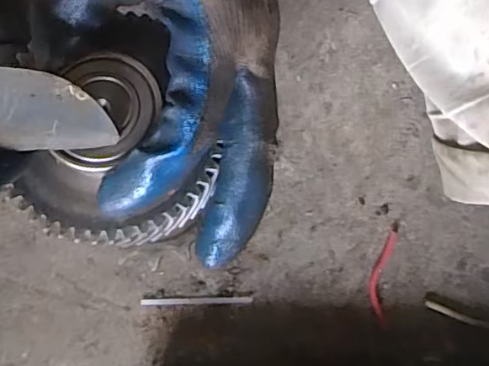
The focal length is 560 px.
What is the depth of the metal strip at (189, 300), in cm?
35.4
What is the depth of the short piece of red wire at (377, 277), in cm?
36.2
